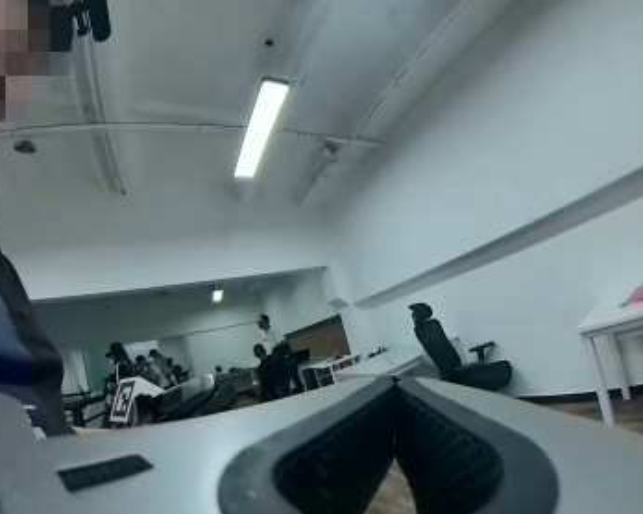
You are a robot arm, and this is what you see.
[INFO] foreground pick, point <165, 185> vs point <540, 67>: point <540, 67>
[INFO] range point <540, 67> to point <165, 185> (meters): 4.0
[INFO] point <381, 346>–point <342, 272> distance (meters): 1.1
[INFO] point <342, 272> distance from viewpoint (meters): 3.9
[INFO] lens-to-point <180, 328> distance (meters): 5.1
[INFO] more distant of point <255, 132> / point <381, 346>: point <381, 346>
